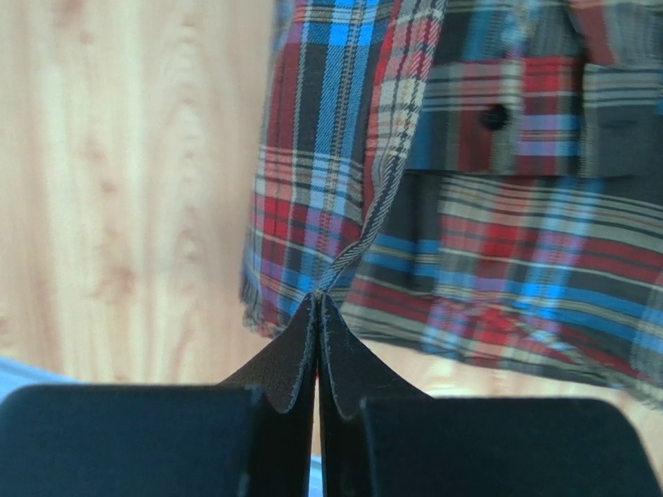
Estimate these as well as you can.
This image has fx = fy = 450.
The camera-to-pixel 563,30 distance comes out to 210 millimeters.
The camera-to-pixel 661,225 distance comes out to 229 millimeters.
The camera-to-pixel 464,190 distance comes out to 251 millimeters.
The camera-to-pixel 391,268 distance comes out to 273 millimeters.
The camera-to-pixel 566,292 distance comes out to 251 millimeters.
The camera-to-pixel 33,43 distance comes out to 294 millimeters.
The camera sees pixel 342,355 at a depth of 95 millimeters.
